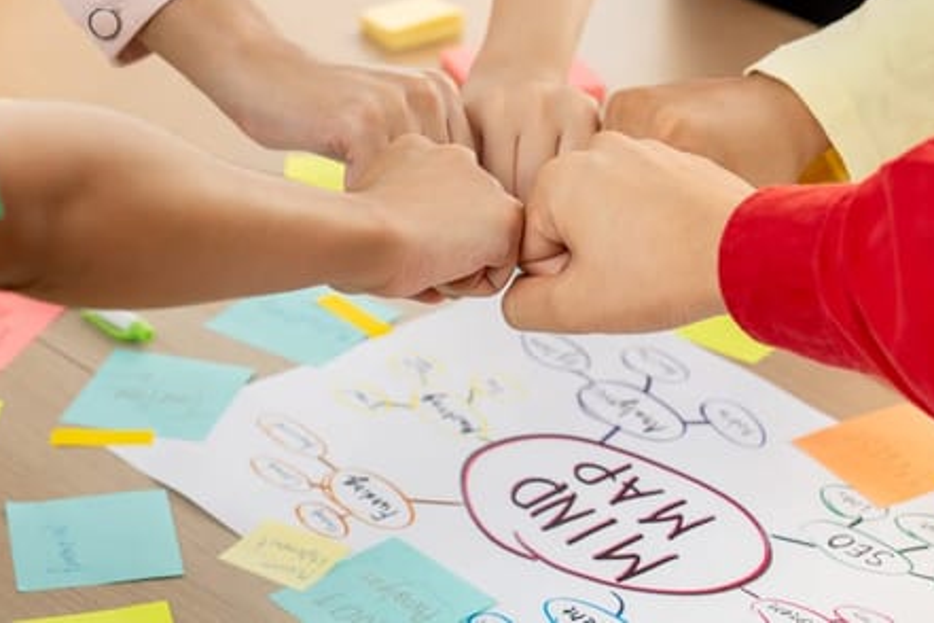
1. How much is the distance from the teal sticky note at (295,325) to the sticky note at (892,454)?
About 0.9 feet.
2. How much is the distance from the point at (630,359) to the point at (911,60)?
About 0.6 feet.
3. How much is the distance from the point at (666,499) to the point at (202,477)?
About 0.6 feet.
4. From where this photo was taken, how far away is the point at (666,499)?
About 4.1 feet.
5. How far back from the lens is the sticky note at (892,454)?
About 4.2 feet.
